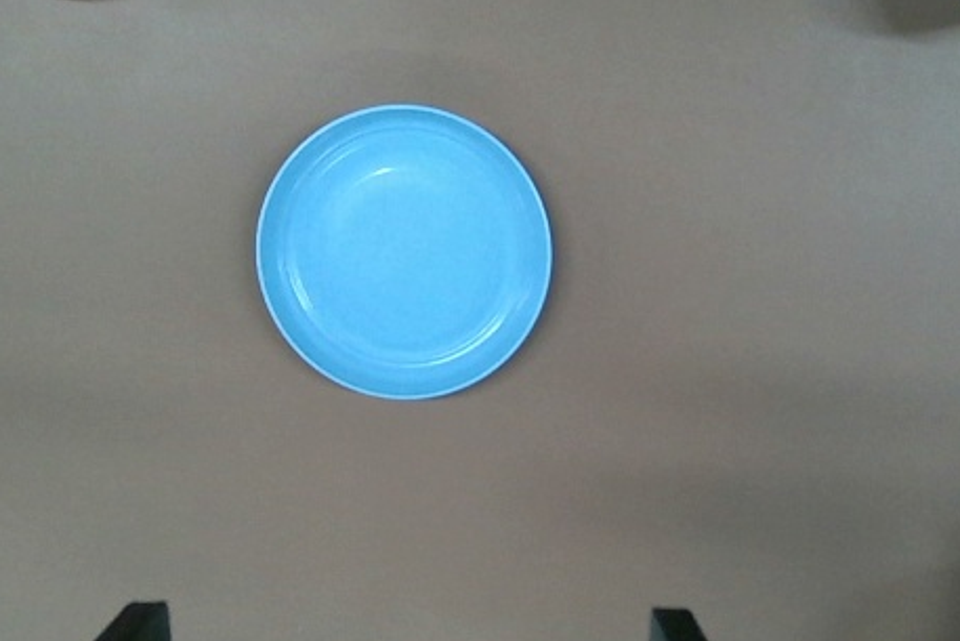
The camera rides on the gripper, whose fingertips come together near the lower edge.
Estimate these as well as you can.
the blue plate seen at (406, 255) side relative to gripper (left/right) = Left
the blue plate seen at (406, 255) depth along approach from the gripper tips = 41.0cm
